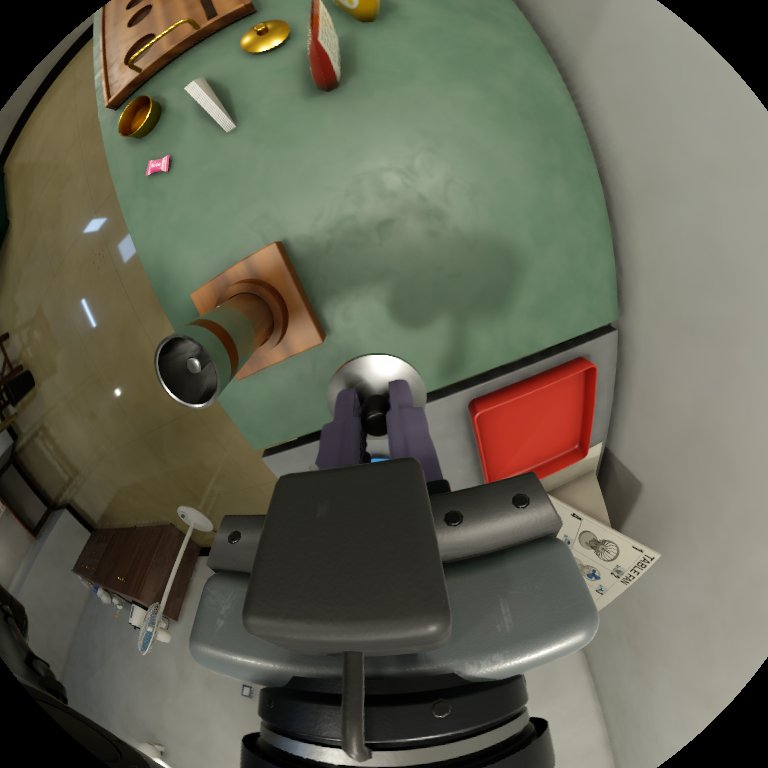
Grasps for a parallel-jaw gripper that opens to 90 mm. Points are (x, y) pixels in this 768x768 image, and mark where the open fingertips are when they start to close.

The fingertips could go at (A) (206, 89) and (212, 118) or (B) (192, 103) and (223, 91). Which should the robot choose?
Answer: B

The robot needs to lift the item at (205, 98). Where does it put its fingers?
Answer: [[191, 106], [217, 86]]

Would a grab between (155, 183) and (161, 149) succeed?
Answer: Yes

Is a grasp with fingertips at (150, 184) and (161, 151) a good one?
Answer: Yes

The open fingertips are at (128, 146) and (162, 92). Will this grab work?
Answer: Yes

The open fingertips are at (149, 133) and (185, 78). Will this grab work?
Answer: No

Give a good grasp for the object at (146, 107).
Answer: [[129, 146], [161, 93]]

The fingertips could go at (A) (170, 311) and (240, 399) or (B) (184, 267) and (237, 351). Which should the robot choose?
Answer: A

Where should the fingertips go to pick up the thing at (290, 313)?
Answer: [[180, 312], [230, 395]]

